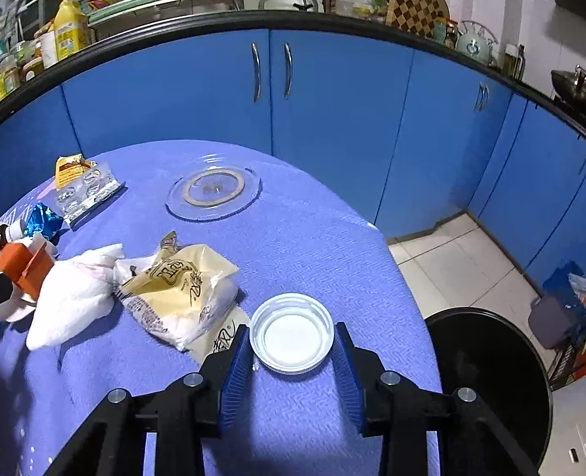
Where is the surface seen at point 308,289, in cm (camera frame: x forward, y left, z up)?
(15.2, -0.9, -3.0)

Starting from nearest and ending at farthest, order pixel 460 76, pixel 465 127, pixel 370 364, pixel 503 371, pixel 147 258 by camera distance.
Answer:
pixel 370 364, pixel 147 258, pixel 503 371, pixel 460 76, pixel 465 127

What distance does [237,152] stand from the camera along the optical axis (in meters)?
0.278

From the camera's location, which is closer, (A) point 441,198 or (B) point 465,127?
(B) point 465,127

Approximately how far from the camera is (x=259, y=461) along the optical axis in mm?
82

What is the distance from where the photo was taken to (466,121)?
0.690 metres

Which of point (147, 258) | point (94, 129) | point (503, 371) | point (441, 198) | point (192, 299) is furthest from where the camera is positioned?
point (441, 198)

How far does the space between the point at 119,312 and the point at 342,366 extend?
0.135 m

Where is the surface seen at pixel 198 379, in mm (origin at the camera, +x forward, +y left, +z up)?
(71, 30, -44)

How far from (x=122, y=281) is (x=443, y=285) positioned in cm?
102.1

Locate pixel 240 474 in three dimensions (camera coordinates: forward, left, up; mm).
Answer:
(77, 23, -101)

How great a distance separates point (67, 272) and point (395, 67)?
0.685 meters

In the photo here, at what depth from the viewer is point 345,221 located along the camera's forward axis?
197 mm

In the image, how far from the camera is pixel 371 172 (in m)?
0.712

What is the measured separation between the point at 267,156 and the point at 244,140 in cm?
25.8

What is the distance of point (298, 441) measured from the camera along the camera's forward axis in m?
0.090

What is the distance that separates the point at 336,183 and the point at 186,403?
0.670m

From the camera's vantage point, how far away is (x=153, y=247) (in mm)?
172

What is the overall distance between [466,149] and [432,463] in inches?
41.07

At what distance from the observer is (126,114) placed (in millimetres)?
350

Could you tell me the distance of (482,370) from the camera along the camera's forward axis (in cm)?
22.9

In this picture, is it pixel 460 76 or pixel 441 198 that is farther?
pixel 441 198

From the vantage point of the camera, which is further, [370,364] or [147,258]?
[147,258]
